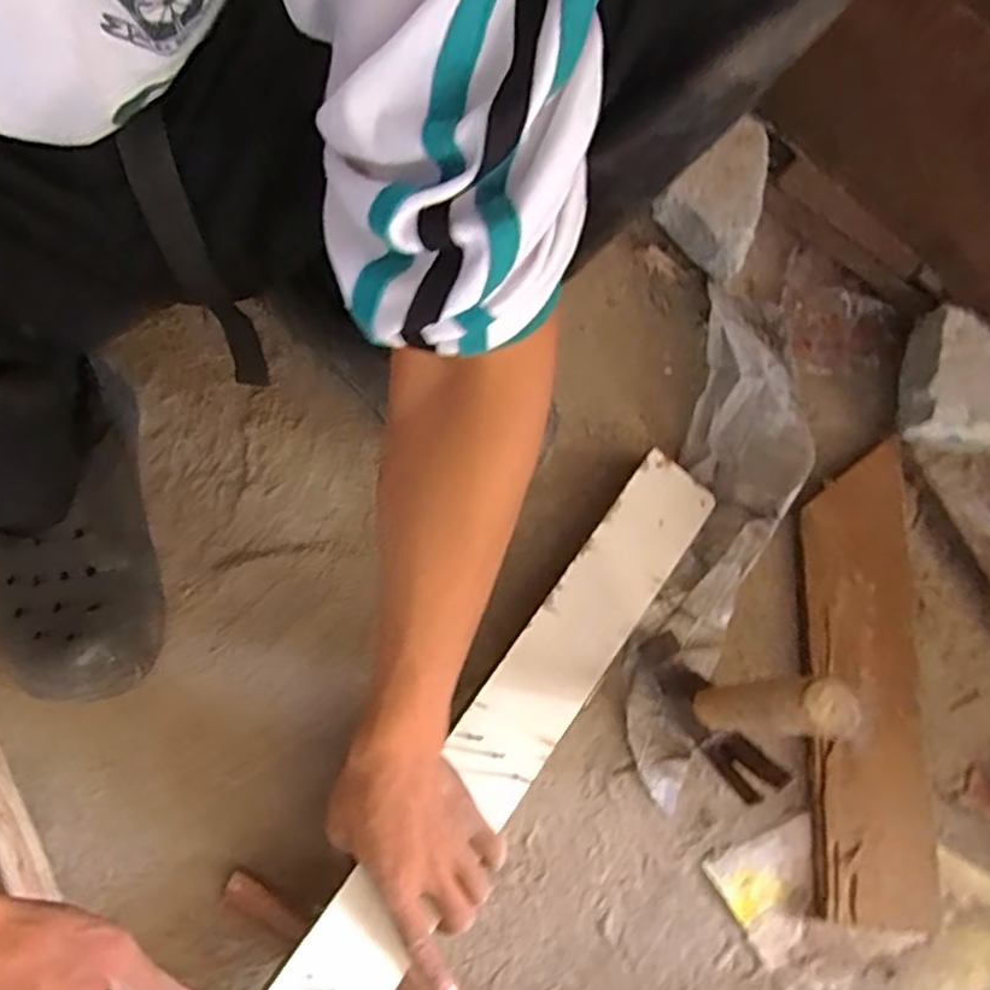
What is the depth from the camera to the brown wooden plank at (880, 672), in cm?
55.2
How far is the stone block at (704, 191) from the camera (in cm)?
60.9
